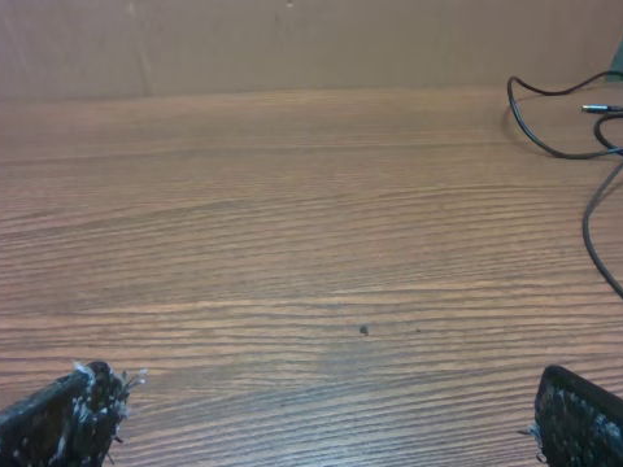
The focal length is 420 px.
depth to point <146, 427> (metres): 0.238
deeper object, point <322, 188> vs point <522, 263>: point <322, 188>
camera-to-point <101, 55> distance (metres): 0.548
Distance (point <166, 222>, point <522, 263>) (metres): 0.299
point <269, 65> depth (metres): 0.570
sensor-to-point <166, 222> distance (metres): 0.373
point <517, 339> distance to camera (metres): 0.272
